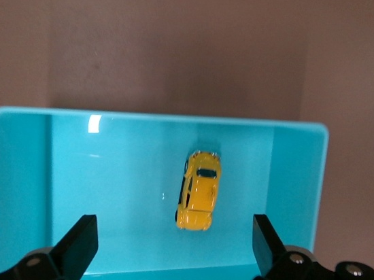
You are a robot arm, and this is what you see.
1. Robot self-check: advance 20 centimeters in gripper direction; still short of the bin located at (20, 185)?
Nope.
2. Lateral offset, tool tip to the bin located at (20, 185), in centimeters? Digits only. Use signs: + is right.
-16.5
